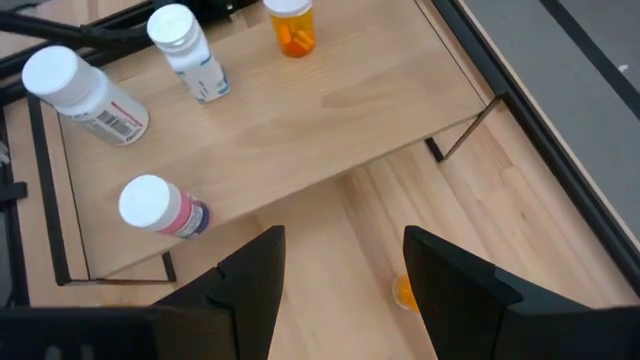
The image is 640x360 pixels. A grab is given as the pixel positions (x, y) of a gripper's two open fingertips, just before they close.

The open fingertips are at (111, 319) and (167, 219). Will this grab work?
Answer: No

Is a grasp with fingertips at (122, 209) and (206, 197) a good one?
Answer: Yes

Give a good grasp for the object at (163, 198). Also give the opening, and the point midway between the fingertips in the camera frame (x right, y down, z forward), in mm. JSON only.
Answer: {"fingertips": [[146, 244], [182, 174]], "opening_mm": 62, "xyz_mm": [-123, 21, 261]}

